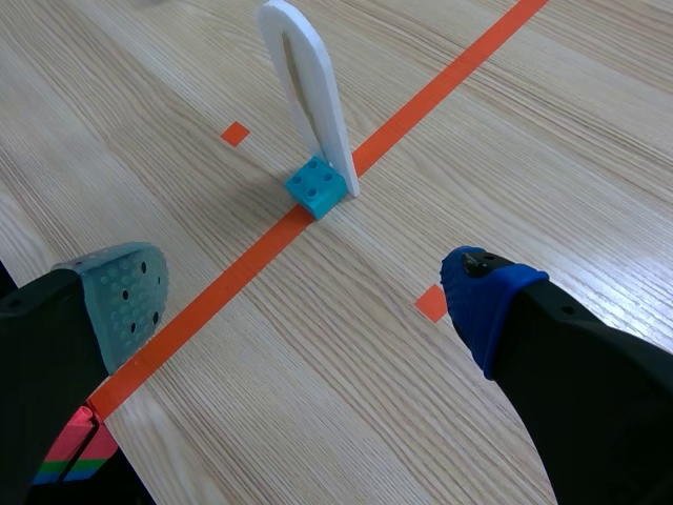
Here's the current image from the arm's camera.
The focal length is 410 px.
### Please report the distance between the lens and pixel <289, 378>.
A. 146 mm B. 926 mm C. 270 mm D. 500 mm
C

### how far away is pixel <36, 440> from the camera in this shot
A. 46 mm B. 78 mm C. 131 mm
B

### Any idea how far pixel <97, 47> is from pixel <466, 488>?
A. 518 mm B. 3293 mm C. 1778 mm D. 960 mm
A

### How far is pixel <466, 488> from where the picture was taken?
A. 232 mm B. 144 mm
A

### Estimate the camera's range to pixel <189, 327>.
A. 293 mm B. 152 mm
A

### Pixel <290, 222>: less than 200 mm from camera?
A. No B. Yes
A

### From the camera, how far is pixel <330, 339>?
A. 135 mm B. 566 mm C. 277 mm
C

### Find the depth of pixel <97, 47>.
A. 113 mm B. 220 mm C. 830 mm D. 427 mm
D

